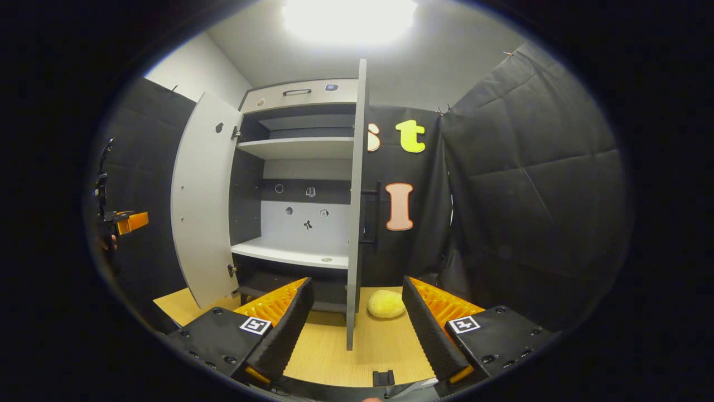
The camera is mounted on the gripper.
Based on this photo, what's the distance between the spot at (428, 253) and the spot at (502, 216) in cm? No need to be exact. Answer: 56
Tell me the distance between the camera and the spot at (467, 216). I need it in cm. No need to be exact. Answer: 80
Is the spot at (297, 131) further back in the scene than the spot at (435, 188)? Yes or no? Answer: No.
